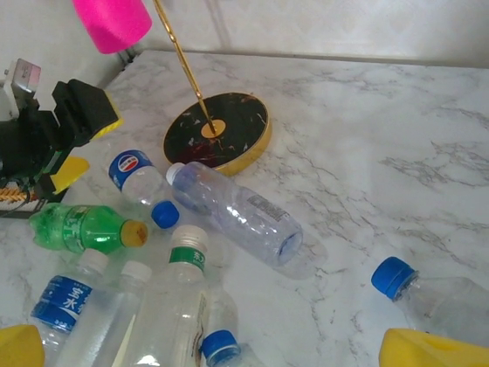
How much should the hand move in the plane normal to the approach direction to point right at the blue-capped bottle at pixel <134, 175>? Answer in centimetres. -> The alignment correction needed for the blue-capped bottle at pixel <134, 175> in the gripper's frame is 9.5 centimetres left and 6.2 centimetres down.
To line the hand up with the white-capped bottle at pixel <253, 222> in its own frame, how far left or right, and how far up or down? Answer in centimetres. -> The gripper should go 3.9 centimetres right and 7.4 centimetres down.
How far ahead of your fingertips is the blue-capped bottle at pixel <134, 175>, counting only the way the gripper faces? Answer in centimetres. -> About 33.0 centimetres along the axis.
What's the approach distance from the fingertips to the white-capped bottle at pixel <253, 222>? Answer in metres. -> 0.226 metres from the fingertips.
